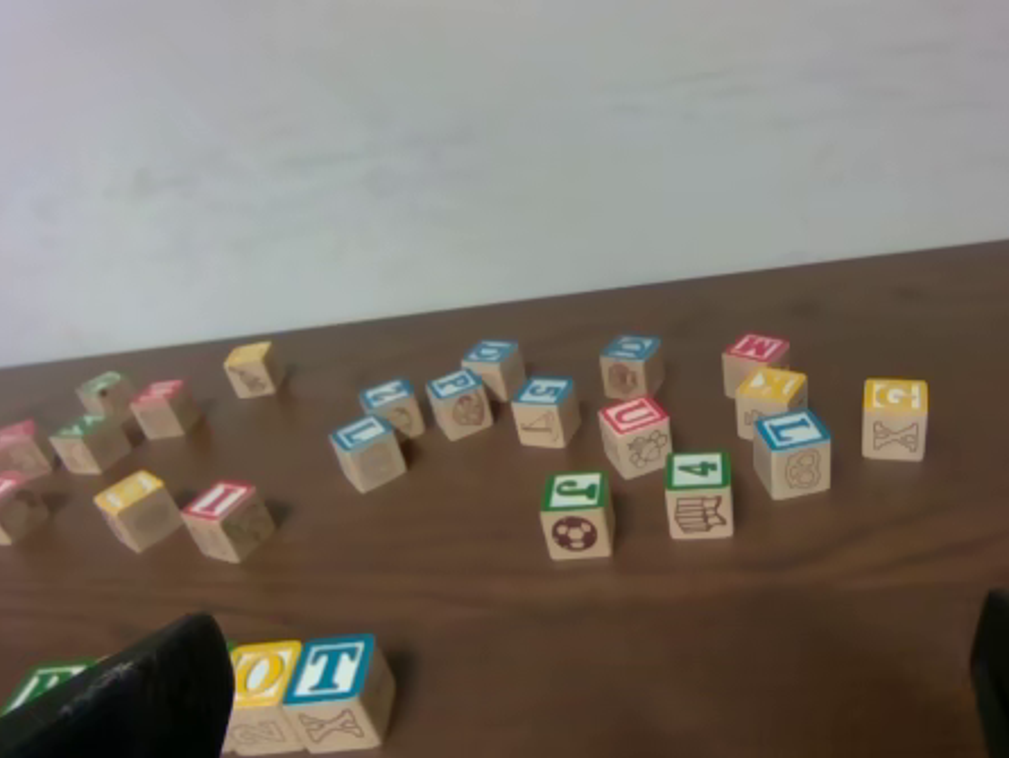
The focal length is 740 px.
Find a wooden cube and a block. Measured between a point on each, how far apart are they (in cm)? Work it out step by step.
Wooden cube: at (894, 397), depth ≈ 36.9 cm
Block: at (342, 686), depth ≈ 26.8 cm
Difference in the image plane ≈ 26.8 cm
Depth difference = 36.9 − 26.8 = 10.1 cm
Distance = √(difference in the image plane² + depth difference²) = √(26.8² + 10.1²) = 28.6 cm
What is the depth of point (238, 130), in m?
0.565
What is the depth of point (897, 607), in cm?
29.9
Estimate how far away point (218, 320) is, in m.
0.651
